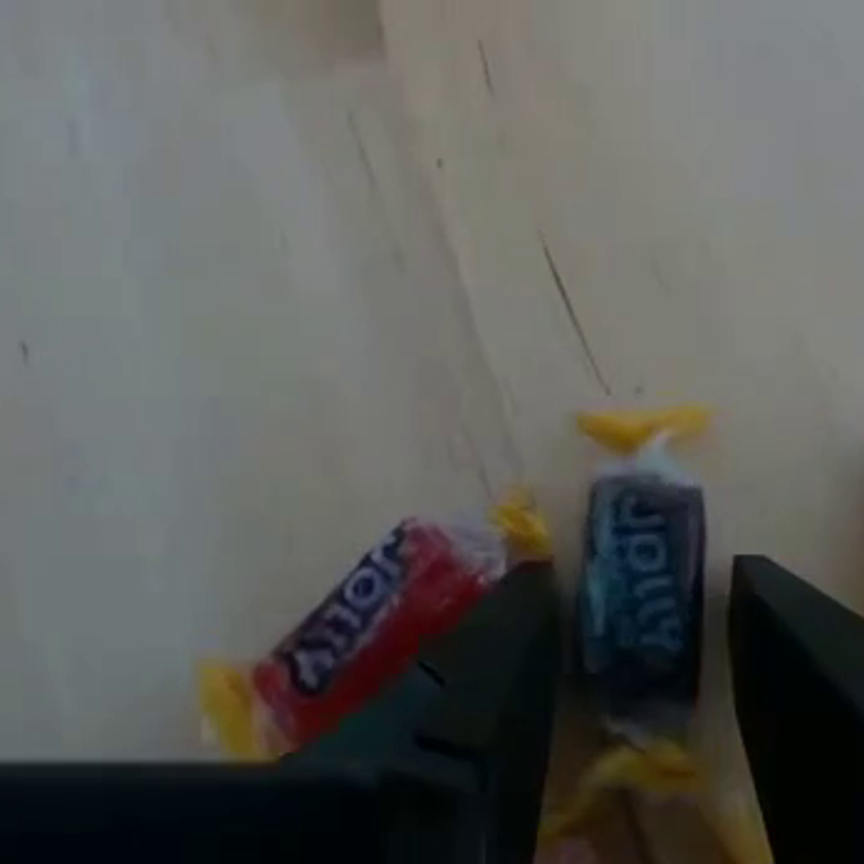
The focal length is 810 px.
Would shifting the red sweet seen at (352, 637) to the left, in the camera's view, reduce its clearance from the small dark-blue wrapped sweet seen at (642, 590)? no
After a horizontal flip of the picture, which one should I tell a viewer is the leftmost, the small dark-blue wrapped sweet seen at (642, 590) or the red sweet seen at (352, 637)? the small dark-blue wrapped sweet
